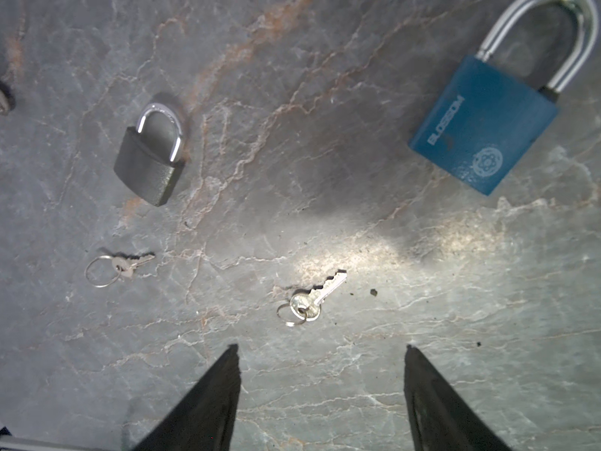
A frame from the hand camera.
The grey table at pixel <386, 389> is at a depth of 0.161 metres.
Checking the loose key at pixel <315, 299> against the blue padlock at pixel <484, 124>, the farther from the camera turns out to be the loose key.
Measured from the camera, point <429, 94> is 0.098 metres away.
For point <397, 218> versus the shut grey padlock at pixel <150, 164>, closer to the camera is point <397, 218>.
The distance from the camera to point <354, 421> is 0.181 metres.
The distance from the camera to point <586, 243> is 0.097 metres.
